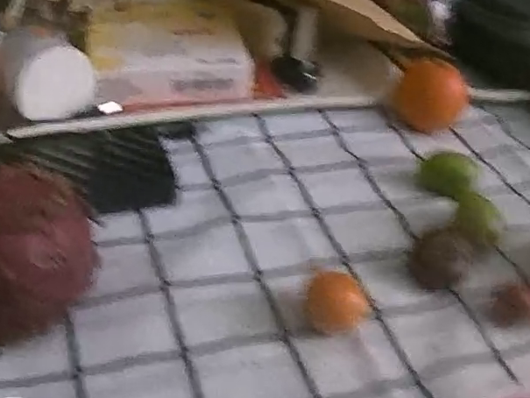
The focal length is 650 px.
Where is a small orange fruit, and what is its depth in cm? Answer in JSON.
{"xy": [432, 91], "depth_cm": 41.7}
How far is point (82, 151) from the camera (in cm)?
37.3
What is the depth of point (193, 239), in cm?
33.6
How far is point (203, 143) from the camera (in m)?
0.41
